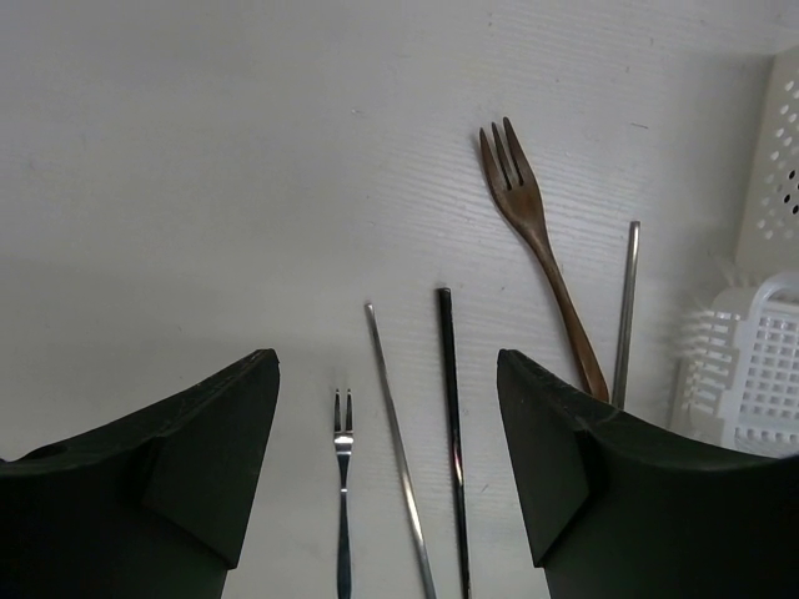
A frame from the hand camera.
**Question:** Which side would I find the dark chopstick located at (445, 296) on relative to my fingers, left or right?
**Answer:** Hmm, right.

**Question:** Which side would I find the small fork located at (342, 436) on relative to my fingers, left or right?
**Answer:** Hmm, left.

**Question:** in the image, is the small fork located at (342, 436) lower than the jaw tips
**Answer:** Yes.

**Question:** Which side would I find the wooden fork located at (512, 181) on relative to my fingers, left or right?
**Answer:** Hmm, right.

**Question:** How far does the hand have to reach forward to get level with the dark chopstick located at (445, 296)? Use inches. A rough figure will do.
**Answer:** About 3 in along the axis.

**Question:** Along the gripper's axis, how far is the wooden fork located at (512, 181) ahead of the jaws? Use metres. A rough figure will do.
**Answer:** 0.13 m more.

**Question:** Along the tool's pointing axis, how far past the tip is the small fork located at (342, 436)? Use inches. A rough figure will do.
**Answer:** 1 in along the approach axis.

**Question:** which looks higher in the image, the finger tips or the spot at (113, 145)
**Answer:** In the image, the spot at (113, 145) appears higher than the finger tips.

